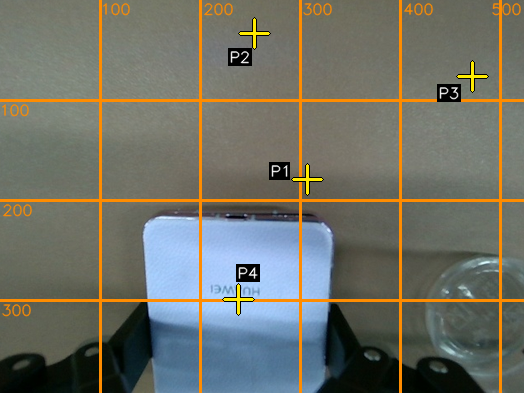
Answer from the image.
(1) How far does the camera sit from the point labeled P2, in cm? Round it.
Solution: 14 cm
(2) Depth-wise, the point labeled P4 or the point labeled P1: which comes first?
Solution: The point labeled P4
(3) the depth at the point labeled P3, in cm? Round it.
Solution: 14 cm
